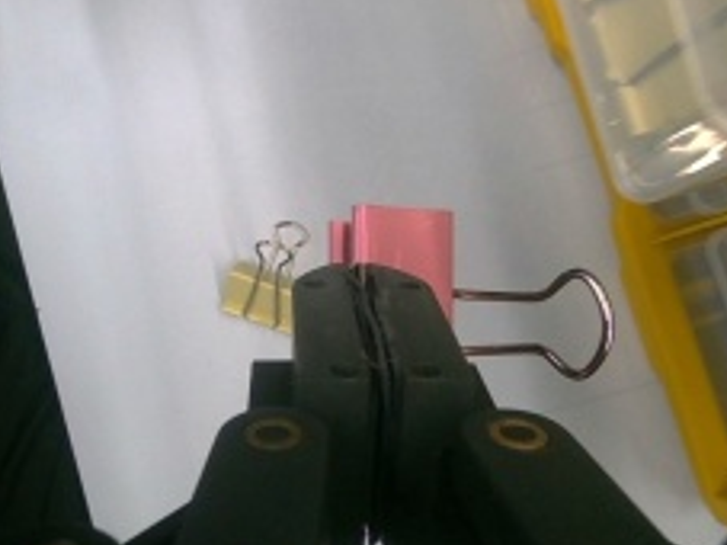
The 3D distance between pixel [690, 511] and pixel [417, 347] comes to 33 cm.
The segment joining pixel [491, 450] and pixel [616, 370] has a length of 31 cm.
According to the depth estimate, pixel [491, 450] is 7 cm from the camera.
